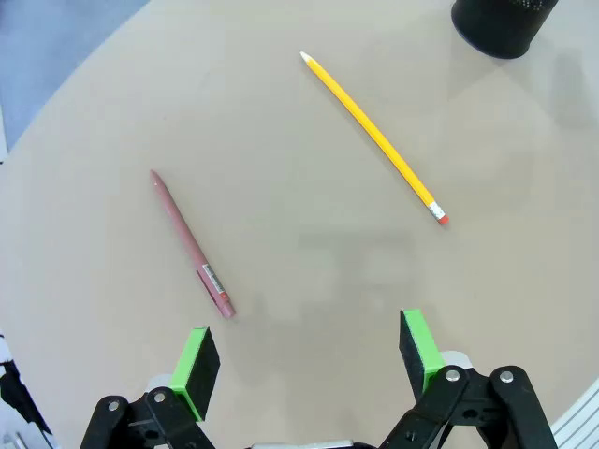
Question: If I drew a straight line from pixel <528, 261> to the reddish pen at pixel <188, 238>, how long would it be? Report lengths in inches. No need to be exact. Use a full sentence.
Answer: In the real scene, pixel <528, 261> and the reddish pen at pixel <188, 238> are separated by 11 inches, point to point.

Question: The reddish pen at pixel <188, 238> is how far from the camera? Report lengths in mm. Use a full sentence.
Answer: Looking through the camera, the reddish pen at pixel <188, 238> is about 268 millimetres away.

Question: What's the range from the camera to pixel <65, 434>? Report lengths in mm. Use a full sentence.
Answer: Along the camera's viewing axis, pixel <65, 434> is 277 millimetres out.

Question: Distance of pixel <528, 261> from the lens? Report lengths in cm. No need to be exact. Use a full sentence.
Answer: Pixel <528, 261> appears at a camera distance of 22 centimetres.

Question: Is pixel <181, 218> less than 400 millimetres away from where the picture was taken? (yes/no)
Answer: Yes.

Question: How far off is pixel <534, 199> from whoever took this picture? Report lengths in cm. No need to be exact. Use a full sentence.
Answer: The estimated depth of pixel <534, 199> from the camera is 23 centimetres.

